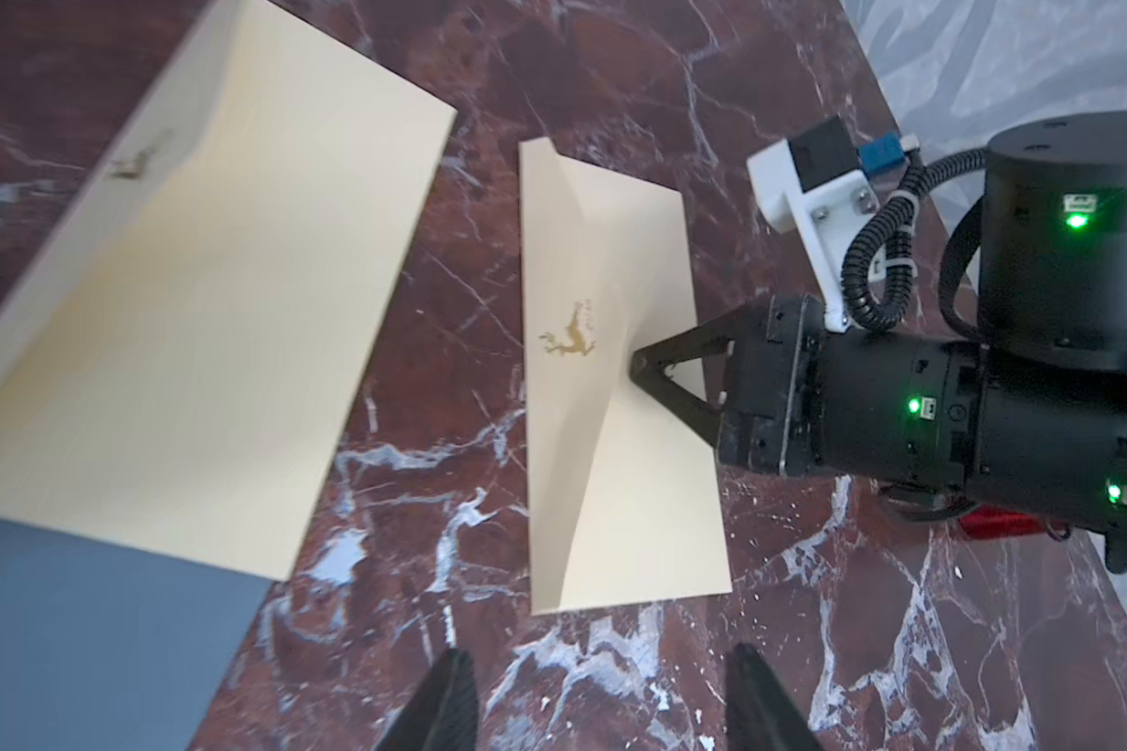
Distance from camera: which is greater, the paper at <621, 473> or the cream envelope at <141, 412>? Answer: paper
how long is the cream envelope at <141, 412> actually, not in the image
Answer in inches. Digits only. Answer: 8.6
